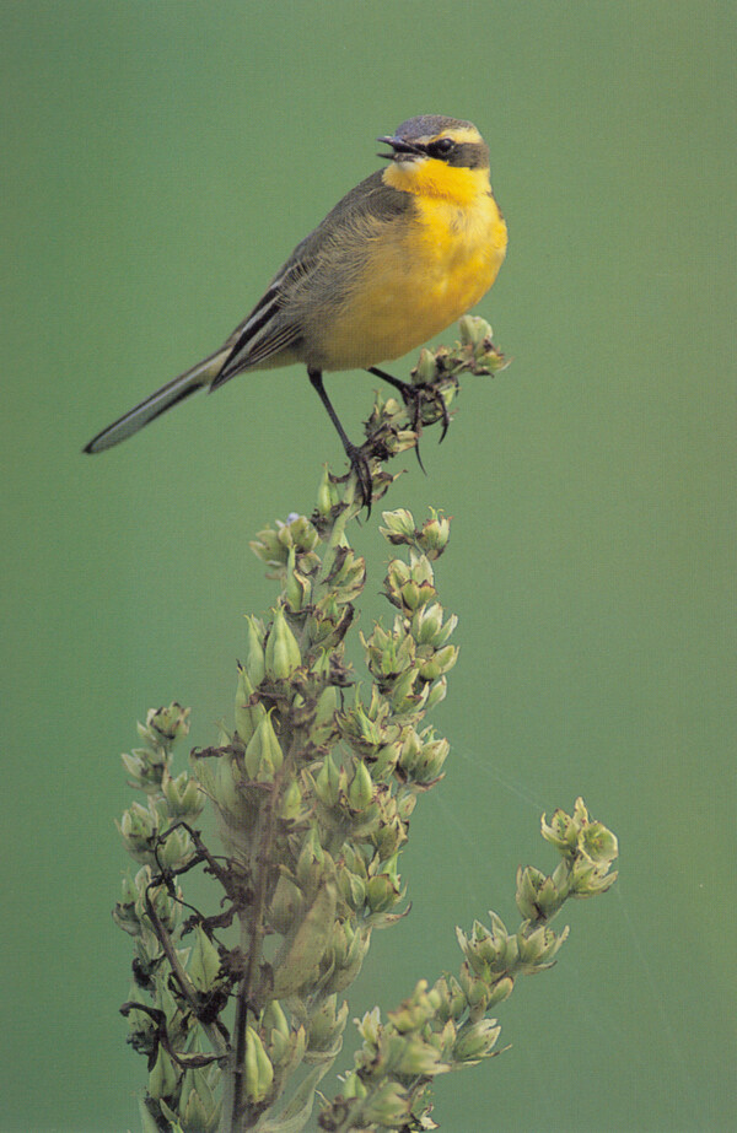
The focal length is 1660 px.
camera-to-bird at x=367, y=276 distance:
464 millimeters
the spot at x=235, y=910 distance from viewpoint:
333 millimeters
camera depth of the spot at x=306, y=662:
343 millimeters
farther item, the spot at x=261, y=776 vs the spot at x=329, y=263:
the spot at x=329, y=263
